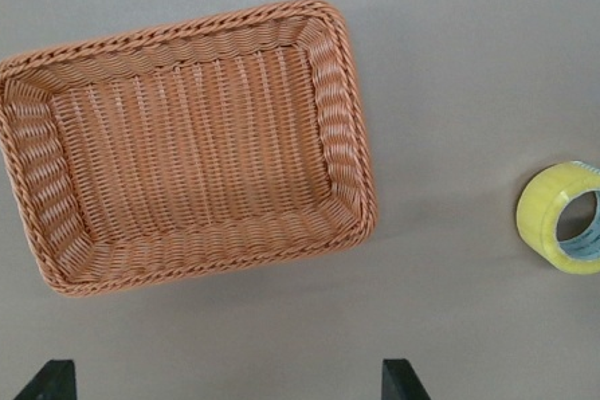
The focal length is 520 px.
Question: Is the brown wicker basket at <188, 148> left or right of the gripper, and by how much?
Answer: For the brown wicker basket at <188, 148>: 2.7 in left.

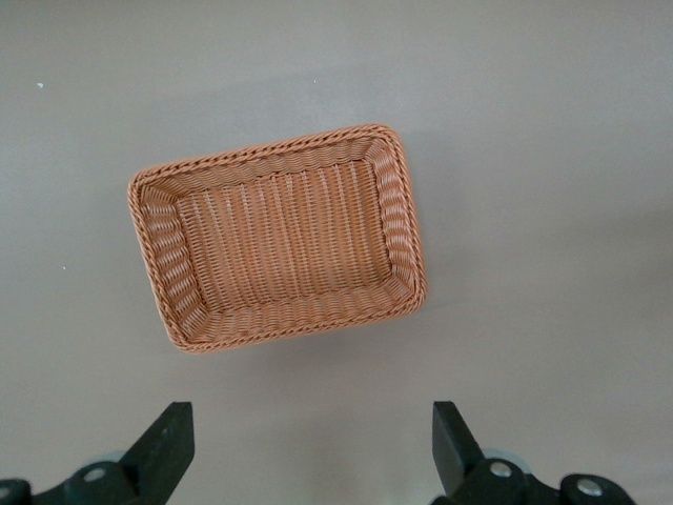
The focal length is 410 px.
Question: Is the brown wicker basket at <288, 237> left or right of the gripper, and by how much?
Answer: For the brown wicker basket at <288, 237>: 2.4 in left.

